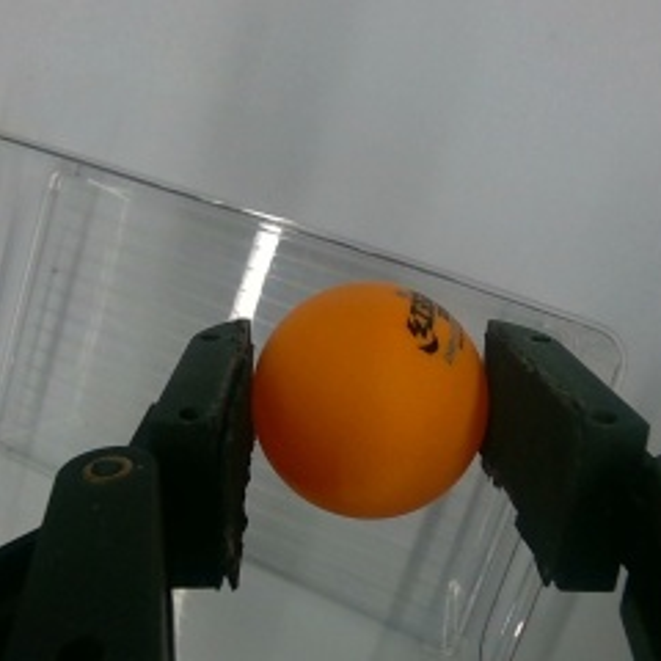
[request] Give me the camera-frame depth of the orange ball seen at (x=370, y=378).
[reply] 8.0 centimetres
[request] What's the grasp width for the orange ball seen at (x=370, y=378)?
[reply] 3.4 centimetres
